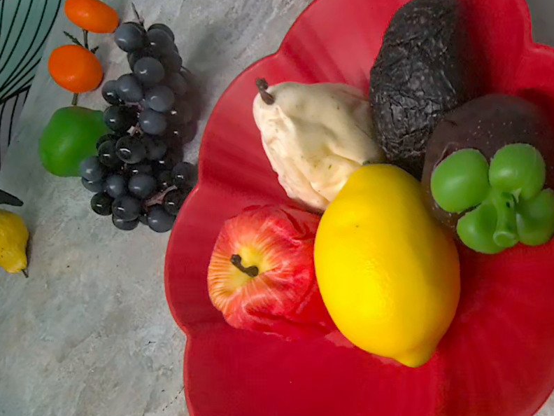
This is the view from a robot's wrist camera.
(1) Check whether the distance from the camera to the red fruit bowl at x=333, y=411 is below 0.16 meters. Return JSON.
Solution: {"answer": false}
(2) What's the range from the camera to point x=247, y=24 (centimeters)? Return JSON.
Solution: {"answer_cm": 44.2}
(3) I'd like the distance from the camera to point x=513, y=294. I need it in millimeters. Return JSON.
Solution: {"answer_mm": 189}
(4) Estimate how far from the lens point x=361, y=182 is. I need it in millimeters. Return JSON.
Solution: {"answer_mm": 217}
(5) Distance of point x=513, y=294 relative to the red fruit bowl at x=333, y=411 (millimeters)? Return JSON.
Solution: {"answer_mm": 109}
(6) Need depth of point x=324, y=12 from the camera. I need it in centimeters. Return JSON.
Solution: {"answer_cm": 29.5}
